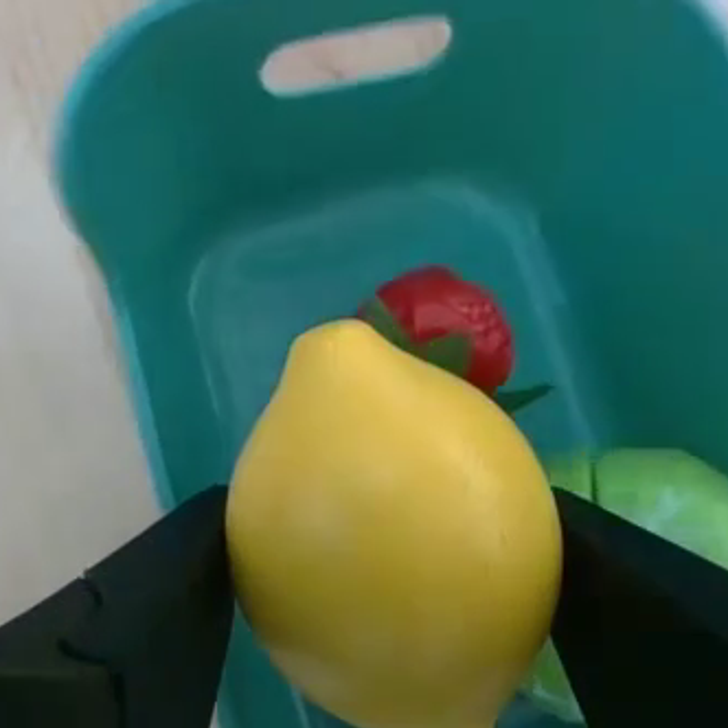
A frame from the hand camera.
**hmm, the green ball @ (669, 516)... left of my hand or right?**
Right.

**The strawberry @ (444, 330) - up or down from the gripper axis in the wrist image?**
Up.

**After going 0.5 inches forward, am I still short of the strawberry @ (444, 330)?**
Yes.

**The lemon @ (393, 538) closer than 3 inches to the fingertips?**
Yes.

